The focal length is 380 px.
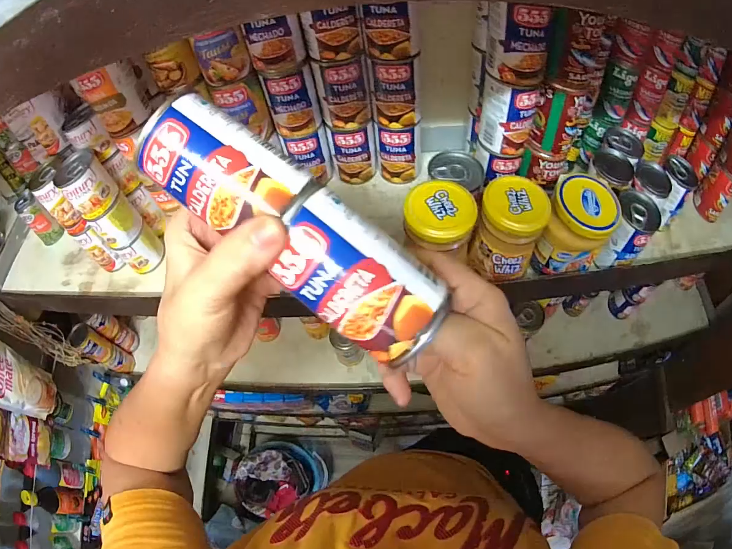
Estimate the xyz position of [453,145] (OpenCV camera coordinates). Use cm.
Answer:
(11.3, -15.8, 44.3)

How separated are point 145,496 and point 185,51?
1.290ft

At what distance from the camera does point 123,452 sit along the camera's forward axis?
251mm

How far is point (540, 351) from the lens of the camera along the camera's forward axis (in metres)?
0.673

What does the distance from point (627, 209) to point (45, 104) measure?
1.978 feet

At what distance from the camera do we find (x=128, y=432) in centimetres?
24.2

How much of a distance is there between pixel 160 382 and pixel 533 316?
0.487m

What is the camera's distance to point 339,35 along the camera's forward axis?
0.276 meters

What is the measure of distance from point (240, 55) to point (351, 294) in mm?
270

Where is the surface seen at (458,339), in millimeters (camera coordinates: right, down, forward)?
(47, 33, 186)

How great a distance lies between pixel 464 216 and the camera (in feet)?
0.948

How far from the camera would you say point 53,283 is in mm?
407

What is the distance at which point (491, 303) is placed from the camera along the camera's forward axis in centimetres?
19.6

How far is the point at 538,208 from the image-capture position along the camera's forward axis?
28.3cm

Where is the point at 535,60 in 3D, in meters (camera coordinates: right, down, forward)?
(0.144, -0.167, 0.246)

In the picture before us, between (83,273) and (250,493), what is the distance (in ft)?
3.527

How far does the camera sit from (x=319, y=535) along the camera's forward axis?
0.238 meters

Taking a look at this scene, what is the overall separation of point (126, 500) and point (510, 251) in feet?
1.243
